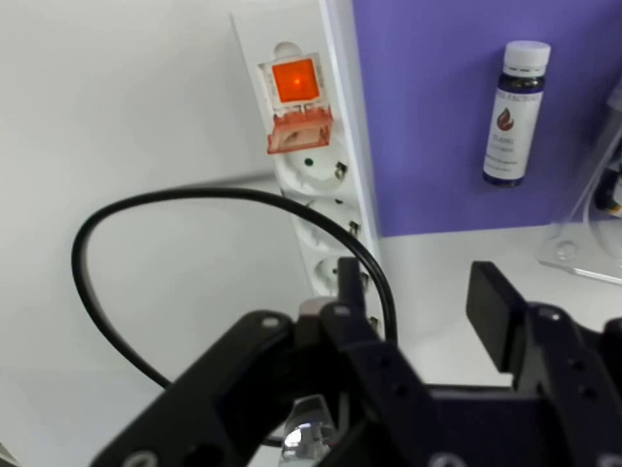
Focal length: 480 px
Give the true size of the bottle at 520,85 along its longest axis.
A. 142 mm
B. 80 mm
B.

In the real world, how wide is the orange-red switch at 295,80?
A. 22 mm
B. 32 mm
A.

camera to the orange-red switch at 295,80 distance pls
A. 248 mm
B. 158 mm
A.

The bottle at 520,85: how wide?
24 mm

